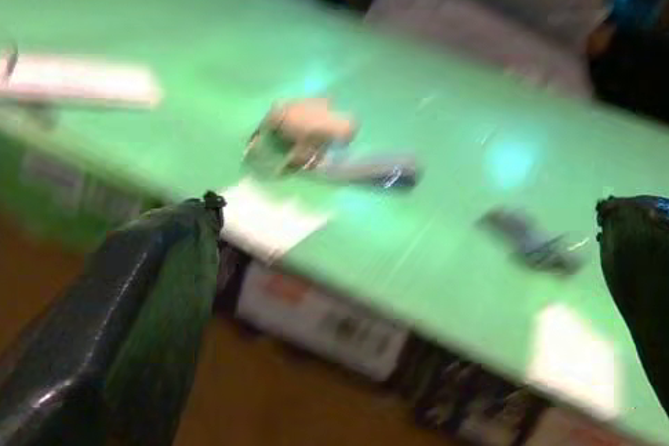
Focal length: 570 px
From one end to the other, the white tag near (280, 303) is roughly 7.9cm.
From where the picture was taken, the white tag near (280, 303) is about 26.1cm away.
